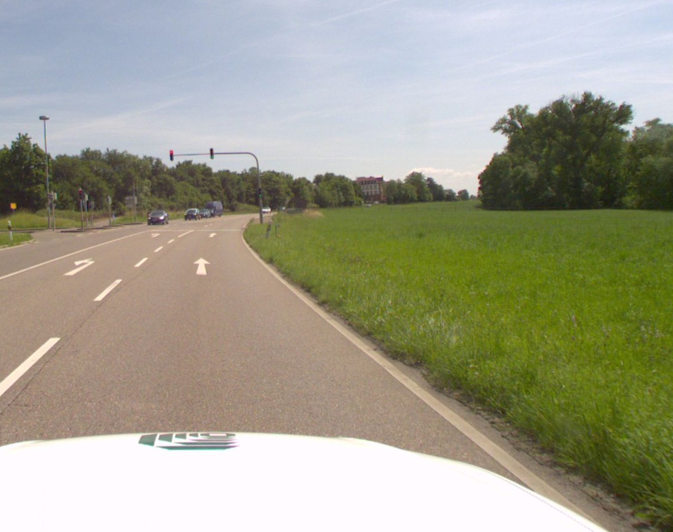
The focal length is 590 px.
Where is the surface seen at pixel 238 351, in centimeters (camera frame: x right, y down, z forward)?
(-112, 92, 653)

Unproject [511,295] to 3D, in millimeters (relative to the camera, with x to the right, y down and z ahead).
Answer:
(2486, 406, 10278)

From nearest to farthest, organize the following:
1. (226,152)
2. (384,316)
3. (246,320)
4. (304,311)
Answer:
(384,316), (246,320), (304,311), (226,152)

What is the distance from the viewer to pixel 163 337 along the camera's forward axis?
701 centimetres

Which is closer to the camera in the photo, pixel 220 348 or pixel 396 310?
pixel 220 348

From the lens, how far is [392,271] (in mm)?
12647

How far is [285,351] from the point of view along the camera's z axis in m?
6.59

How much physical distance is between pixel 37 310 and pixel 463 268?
893 cm

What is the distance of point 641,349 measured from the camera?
6411mm

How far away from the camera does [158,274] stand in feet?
44.9

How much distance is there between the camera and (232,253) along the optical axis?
2078 centimetres

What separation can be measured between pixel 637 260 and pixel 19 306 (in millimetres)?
12025

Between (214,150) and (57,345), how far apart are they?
4237 centimetres

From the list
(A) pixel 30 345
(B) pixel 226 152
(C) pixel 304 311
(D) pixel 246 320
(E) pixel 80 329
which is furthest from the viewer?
(B) pixel 226 152

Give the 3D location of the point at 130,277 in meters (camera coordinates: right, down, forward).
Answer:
(-4.71, 0.31, 12.88)

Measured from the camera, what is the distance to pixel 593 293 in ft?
33.7

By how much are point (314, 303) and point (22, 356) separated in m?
5.11

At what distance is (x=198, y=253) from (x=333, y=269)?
8.75 metres

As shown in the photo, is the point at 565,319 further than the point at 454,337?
Yes

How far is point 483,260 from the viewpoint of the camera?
1505 cm

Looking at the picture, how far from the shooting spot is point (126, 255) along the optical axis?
19018mm

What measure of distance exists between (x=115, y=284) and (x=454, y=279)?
668 centimetres

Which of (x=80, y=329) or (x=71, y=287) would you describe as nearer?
(x=80, y=329)
